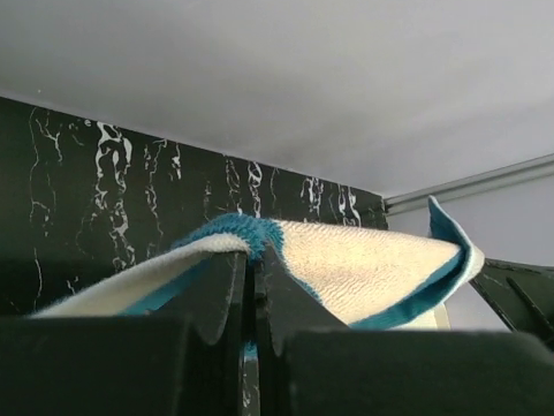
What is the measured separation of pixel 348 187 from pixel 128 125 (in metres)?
0.445

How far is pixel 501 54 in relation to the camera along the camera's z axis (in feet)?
1.367

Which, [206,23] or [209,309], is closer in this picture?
[209,309]

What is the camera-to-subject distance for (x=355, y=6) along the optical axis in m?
0.319

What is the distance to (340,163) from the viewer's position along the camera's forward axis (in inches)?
26.59

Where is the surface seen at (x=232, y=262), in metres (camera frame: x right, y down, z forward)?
(-0.011, 0.013, 0.112)

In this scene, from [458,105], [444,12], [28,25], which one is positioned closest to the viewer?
[28,25]

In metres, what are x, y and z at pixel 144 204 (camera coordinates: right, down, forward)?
(-0.136, -0.004, 0.455)

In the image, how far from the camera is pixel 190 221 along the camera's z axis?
49.9 centimetres

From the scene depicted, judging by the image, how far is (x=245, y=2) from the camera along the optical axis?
11.74 inches

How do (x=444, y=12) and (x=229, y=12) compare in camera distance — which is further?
(x=444, y=12)

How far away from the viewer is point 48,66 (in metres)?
0.337

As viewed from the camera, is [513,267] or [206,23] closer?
[206,23]

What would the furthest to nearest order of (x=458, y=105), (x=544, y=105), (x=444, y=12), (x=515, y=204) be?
(x=515, y=204) > (x=544, y=105) > (x=458, y=105) > (x=444, y=12)

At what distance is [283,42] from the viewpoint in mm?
350

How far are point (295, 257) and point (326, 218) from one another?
0.553 m

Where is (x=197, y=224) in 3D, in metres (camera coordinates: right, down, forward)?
(-0.090, 0.018, 0.506)

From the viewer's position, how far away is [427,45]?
383mm

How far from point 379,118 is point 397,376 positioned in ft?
1.705

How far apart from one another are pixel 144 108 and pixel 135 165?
0.205 ft

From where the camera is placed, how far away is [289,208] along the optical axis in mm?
651

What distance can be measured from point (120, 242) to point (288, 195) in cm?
28.9

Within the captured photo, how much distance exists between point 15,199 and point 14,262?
51mm
